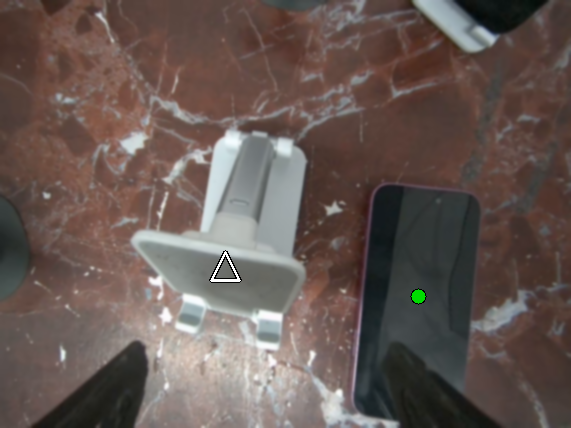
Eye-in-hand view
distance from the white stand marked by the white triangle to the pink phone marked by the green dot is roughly 0.141m
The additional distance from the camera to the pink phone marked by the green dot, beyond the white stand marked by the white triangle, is 0.081m.
